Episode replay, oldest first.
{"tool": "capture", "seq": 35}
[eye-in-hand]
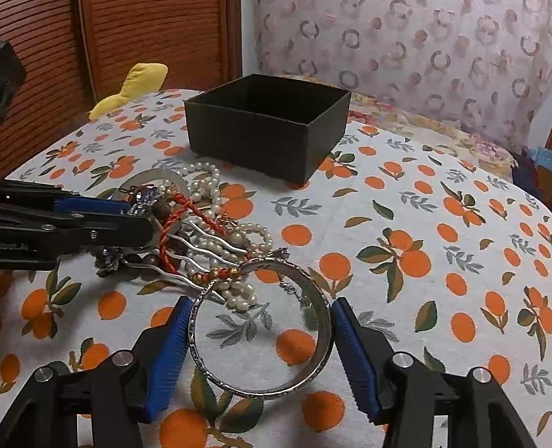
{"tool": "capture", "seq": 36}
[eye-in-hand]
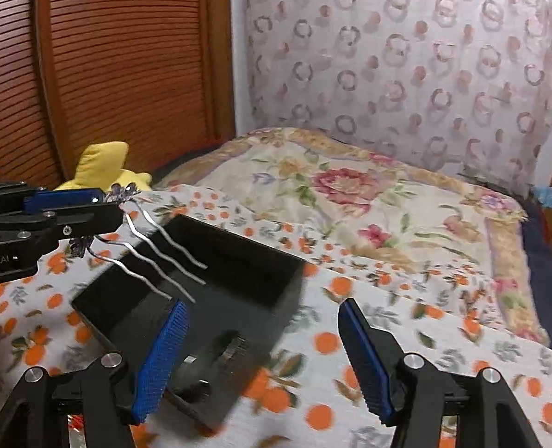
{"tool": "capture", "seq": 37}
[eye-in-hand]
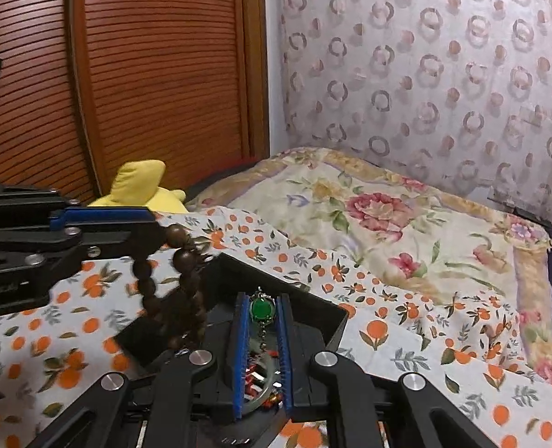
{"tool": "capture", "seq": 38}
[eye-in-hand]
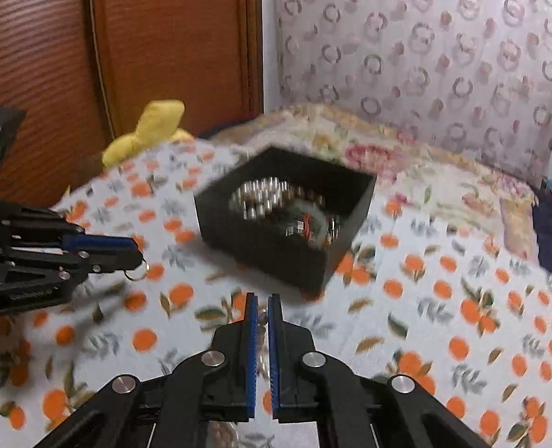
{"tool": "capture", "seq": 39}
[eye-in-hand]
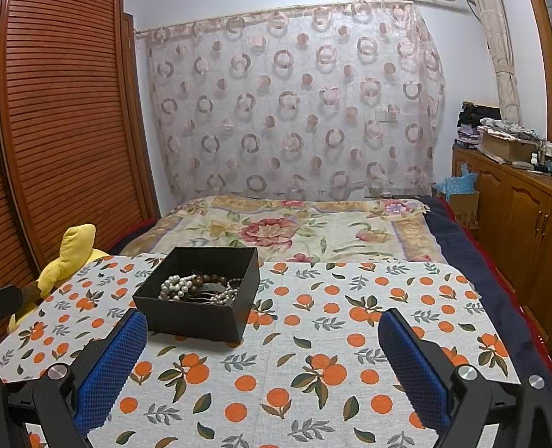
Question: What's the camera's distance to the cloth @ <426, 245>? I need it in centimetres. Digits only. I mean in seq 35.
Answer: 19.8

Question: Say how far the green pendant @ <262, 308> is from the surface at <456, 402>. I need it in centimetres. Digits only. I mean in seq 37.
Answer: 20.8

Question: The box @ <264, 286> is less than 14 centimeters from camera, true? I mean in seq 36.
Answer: no

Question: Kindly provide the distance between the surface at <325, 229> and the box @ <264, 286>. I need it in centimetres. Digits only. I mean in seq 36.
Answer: 57.6

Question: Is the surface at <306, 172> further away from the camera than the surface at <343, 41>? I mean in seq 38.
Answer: no

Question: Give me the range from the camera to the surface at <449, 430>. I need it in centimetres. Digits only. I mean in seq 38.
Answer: 4.5

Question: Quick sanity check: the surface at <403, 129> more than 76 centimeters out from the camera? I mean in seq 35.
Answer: yes

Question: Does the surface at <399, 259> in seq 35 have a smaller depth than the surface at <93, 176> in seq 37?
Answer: yes

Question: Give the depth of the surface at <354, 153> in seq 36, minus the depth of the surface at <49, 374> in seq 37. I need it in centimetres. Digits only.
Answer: 107.5

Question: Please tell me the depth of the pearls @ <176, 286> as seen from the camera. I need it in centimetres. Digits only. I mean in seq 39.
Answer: 34.3

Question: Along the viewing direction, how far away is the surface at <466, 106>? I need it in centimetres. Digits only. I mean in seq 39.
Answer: 168.6

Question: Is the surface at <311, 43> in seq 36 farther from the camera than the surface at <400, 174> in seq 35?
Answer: yes

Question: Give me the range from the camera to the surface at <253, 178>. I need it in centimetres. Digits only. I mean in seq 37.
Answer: 109.6

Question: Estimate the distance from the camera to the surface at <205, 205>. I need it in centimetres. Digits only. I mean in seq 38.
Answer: 23.9

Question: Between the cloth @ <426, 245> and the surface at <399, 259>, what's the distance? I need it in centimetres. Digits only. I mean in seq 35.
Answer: 3.2

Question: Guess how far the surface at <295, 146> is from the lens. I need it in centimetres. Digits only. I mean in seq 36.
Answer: 123.3

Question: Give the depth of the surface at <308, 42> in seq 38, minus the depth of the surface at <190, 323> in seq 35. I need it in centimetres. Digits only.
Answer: 173.5

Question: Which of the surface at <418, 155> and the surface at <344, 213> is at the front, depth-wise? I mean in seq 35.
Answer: surface at <344, 213>

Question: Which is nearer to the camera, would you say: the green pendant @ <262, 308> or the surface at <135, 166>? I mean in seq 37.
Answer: green pendant @ <262, 308>

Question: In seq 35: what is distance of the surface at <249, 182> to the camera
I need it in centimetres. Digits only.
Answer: 24.6

